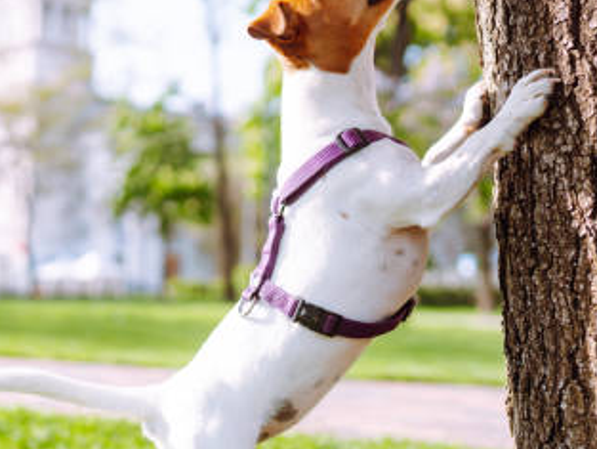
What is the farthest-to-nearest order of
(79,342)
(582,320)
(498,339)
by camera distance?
(498,339) > (79,342) > (582,320)

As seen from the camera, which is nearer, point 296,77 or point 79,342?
point 296,77

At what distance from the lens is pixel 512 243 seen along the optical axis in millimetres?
2228

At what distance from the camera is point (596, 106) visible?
2.08m

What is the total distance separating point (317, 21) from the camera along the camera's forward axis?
2.22 metres

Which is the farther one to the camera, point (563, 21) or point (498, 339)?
point (498, 339)

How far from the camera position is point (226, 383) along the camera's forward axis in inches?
85.0

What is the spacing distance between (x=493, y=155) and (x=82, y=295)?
35698 millimetres

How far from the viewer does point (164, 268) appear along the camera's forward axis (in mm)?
50949

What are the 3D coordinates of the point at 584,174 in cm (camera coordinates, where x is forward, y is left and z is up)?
(210, -62, 11)

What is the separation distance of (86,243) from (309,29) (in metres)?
51.3

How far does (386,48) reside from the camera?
19.6 meters

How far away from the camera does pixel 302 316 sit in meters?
2.14

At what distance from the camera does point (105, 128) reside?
1374 inches

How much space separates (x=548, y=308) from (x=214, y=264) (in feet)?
201

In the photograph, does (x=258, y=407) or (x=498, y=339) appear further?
(x=498, y=339)

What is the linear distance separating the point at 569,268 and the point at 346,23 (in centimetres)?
75

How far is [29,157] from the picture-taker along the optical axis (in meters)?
35.5

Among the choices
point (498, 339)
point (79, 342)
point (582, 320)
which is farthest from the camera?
point (498, 339)

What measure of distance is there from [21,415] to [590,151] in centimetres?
516

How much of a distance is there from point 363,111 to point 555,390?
2.57 ft

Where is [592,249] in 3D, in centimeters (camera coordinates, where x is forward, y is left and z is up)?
(208, -63, -5)

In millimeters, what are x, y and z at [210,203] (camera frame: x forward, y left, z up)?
(34003, 3244, 773)
